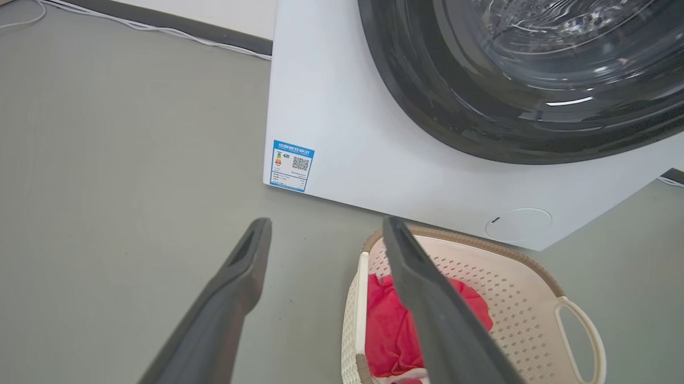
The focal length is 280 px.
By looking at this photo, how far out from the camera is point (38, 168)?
0.44 m

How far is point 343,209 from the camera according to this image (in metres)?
0.58

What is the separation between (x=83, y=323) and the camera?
324 mm

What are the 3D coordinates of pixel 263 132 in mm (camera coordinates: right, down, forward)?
(-186, -140, 654)

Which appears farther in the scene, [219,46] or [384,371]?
[219,46]

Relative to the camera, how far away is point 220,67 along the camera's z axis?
2.532ft

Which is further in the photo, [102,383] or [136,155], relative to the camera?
[136,155]

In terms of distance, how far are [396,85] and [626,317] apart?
0.78m

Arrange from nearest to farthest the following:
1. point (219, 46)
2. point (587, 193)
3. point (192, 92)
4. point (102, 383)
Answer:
point (102, 383) < point (587, 193) < point (192, 92) < point (219, 46)

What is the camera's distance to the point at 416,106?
0.38 meters

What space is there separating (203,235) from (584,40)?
60.3 centimetres

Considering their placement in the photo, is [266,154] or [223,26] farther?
[223,26]

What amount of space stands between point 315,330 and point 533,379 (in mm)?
305

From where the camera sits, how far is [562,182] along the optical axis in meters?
0.47

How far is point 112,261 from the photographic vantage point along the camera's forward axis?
1.263ft

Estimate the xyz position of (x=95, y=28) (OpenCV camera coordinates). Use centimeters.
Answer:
(-67.1, -45.0, 72.3)

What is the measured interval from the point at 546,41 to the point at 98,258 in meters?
0.67

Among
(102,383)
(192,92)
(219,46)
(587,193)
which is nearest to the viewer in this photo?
(102,383)

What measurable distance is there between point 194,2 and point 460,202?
0.92m

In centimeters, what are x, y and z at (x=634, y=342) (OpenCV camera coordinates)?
(64.9, 33.3, 58.9)

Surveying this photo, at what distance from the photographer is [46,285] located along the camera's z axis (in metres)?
0.34

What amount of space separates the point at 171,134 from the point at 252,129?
0.17 m

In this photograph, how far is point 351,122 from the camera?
1.431 feet
